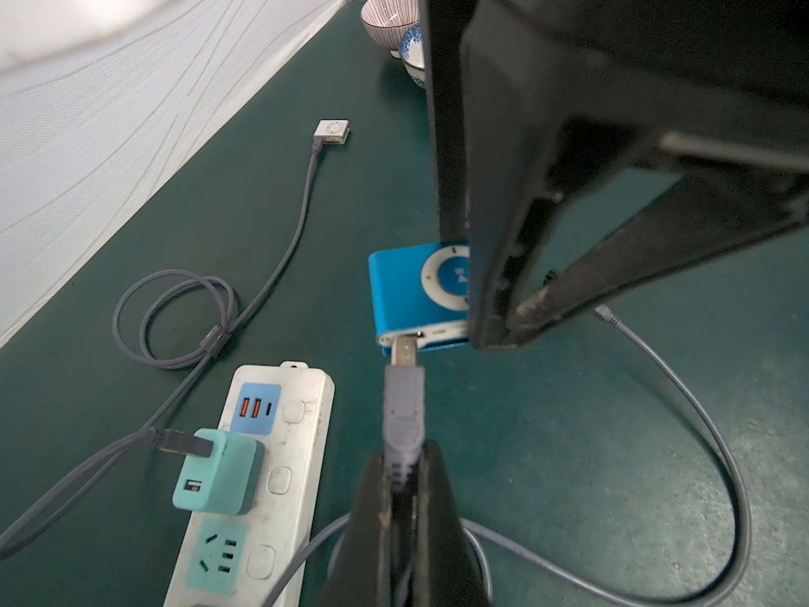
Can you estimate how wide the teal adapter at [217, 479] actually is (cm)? Approximately 4.6 cm.
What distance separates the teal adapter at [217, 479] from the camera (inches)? 8.4 in.
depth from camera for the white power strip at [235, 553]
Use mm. The depth is 230 mm.
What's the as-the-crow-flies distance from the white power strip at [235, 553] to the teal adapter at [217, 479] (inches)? Around 2.2 in.
